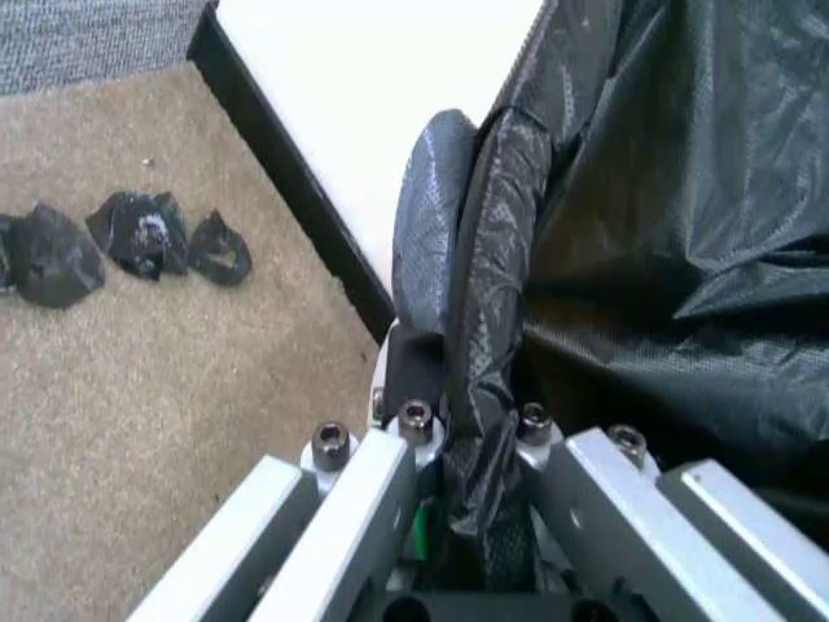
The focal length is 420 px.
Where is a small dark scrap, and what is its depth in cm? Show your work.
Position in the image: (220, 255)
Opposite edges: (200, 272), (238, 235)
Size in pixels = √((238 − 200)² + (272 − 235)²) = 53 px
Actual size ≈ 5.4 cm
Distance = focal length × actual size / size in pixels = 420 × 5.4 / 53 = 42.8 cm
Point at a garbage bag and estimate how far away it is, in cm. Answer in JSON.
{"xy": [136, 227], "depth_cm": 38.5}
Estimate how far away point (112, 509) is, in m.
0.310
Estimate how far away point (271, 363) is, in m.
0.439
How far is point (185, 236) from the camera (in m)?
0.417
